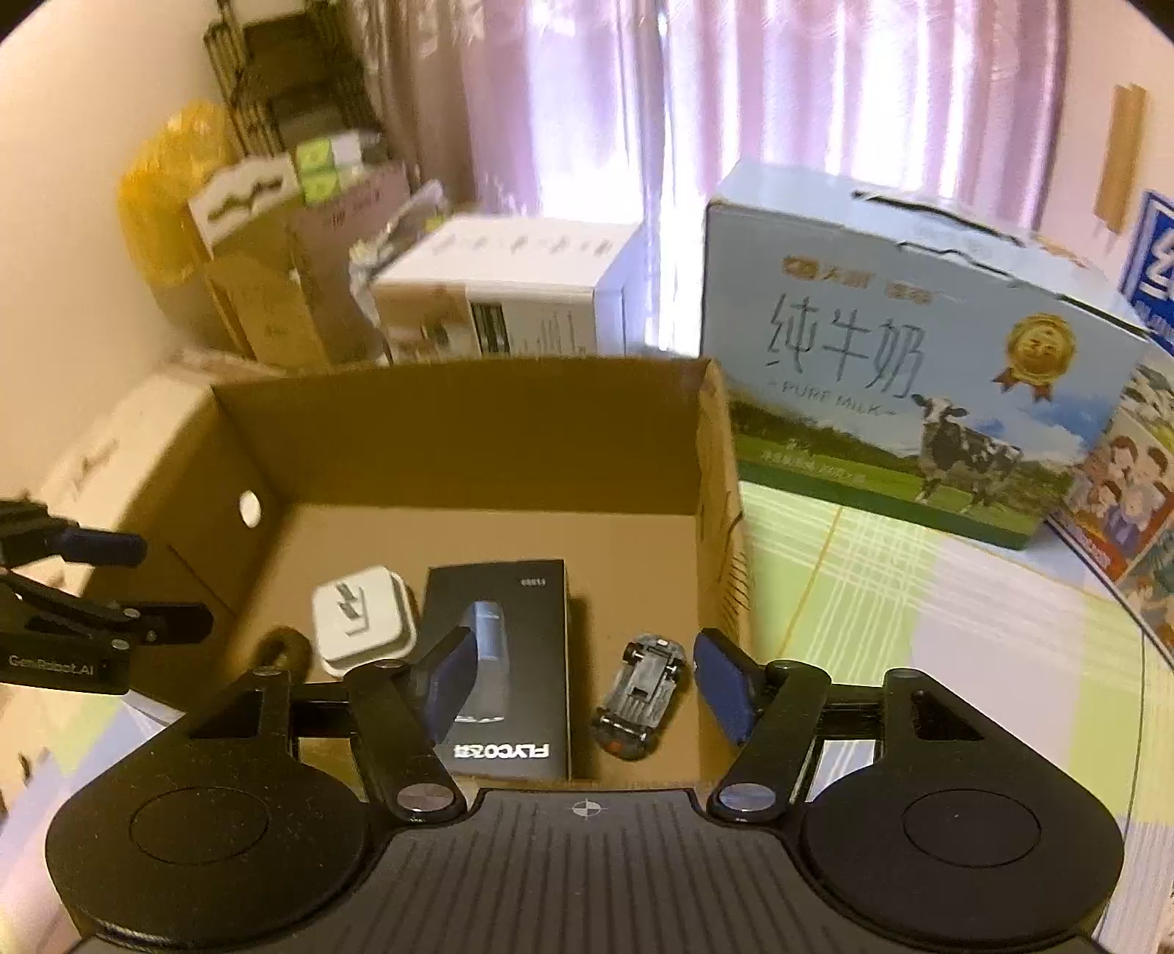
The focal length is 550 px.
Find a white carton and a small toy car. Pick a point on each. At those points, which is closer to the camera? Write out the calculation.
White carton: at (507, 294), depth ≈ 33.5 cm
Small toy car: at (640, 694), depth ≈ 26.5 cm
Depths: 26.5 < 33.5
Closer to the camera: small toy car
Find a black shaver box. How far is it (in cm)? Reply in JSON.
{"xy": [507, 668], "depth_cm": 25.2}
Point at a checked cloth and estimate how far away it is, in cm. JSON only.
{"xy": [918, 624], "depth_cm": 29.1}
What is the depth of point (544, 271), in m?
0.340
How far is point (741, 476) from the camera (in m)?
0.376
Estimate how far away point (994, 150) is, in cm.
64.5
